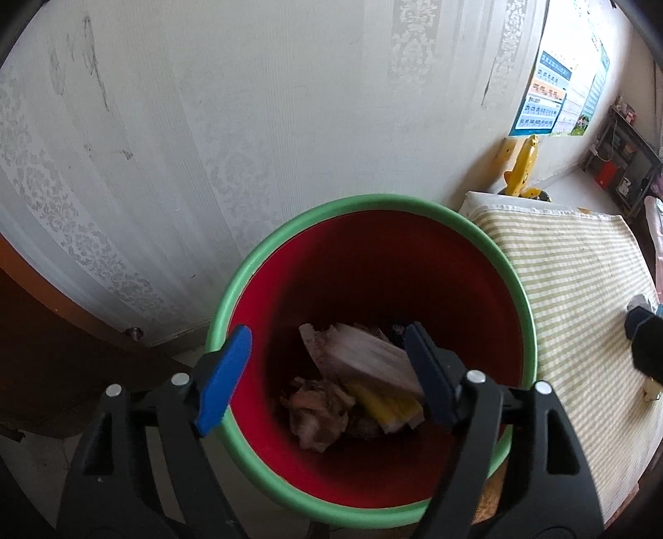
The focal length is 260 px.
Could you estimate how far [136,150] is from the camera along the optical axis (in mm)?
206

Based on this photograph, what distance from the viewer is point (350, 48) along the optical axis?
222 mm

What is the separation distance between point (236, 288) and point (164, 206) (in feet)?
0.70

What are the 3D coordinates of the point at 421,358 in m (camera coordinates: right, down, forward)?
(0.037, 0.038, 0.091)

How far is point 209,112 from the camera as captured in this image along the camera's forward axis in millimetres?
222

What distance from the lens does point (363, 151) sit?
0.37 metres

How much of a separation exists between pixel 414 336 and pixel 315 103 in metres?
0.29

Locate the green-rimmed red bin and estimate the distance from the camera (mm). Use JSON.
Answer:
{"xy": [414, 257], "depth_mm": 238}

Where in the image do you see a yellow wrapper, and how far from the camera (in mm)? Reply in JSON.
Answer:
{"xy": [385, 409], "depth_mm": 242}

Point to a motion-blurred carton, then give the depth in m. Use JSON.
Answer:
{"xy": [365, 361], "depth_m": 0.233}

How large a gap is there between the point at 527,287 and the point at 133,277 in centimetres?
55.1

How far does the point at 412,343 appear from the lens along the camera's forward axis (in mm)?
101

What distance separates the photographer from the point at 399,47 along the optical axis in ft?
0.78

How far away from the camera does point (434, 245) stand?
0.717 ft

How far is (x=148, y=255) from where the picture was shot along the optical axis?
32.7 centimetres

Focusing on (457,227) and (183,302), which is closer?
(457,227)

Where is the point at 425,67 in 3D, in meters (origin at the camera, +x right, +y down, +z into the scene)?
(0.142, -0.286, 0.274)

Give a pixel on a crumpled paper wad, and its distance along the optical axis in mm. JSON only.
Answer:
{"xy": [317, 409], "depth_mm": 216}

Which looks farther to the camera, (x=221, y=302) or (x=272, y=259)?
(x=272, y=259)

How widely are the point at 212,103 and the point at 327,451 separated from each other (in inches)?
15.35

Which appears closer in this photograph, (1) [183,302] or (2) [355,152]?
(2) [355,152]
